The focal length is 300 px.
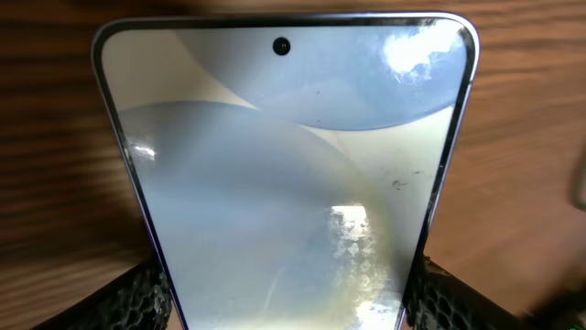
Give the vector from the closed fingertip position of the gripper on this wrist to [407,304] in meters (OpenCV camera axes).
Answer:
(0.038, 0.011, 0.000)

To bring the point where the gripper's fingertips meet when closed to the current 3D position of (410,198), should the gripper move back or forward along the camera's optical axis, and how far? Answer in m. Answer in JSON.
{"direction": "back", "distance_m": 0.017}

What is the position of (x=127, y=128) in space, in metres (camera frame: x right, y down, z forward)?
(-0.038, -0.008, 0.067)

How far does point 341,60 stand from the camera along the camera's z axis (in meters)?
0.061

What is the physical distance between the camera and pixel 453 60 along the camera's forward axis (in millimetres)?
62

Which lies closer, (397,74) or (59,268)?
(397,74)

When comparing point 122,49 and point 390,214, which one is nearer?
point 122,49

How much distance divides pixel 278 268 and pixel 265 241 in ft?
0.035

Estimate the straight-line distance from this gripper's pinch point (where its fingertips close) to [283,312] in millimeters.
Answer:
14

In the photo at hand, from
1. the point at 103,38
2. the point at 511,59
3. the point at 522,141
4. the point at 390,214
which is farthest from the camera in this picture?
the point at 522,141

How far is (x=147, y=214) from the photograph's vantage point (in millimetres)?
78

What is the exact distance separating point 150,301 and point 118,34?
0.220 feet

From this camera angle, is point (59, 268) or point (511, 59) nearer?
point (59, 268)

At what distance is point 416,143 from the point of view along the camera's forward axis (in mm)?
71

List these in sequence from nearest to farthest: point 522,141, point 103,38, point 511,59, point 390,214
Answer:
1. point 103,38
2. point 390,214
3. point 511,59
4. point 522,141

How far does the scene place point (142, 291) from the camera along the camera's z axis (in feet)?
0.250

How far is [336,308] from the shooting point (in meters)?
0.095

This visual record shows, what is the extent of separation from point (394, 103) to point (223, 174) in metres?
0.043

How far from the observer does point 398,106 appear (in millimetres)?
66

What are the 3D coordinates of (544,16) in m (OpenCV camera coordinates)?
(0.094, -0.056, 0.111)

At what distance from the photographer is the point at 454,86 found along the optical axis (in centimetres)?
6.5

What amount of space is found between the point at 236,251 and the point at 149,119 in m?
0.043

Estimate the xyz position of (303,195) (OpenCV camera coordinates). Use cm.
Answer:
(0.3, 0.8, 7.7)

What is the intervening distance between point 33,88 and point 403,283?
10.7cm

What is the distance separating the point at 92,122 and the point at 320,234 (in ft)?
0.210

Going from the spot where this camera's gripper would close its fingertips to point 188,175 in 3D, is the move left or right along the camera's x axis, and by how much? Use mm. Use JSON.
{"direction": "left", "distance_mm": 25}

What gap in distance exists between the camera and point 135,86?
0.063 metres
